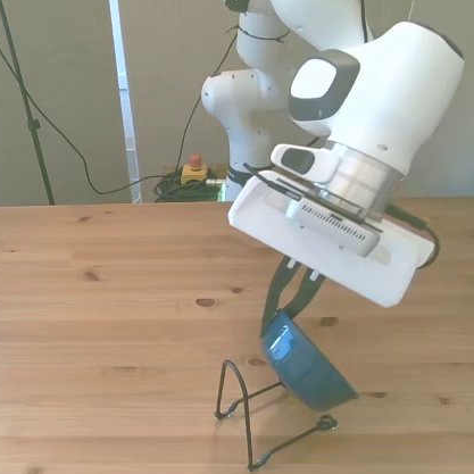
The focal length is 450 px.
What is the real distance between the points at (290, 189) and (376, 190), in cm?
8.4
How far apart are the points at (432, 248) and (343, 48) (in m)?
0.326
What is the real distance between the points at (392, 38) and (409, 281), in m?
0.238
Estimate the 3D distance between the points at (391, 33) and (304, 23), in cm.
22.2
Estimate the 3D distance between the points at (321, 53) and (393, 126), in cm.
13.2
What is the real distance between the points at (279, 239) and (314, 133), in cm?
13.8
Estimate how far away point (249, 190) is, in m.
0.483
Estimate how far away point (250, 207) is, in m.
0.489
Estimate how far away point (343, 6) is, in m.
0.602
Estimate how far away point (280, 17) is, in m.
0.644
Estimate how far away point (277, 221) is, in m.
0.481
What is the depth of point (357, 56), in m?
0.463
